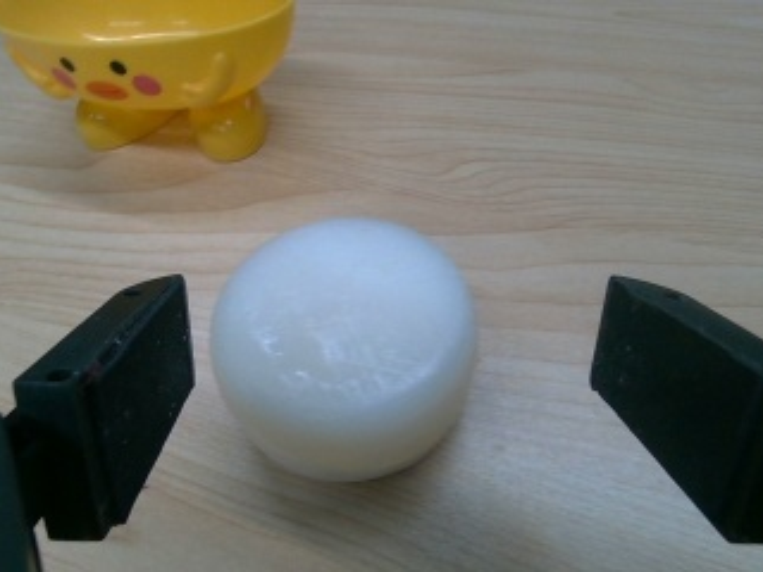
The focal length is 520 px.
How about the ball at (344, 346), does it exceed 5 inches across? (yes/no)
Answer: No
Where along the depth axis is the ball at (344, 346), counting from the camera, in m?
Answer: About 0.117 metres
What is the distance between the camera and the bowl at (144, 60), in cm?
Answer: About 17.6 centimetres
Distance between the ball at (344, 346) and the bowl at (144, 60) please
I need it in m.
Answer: About 0.128 metres
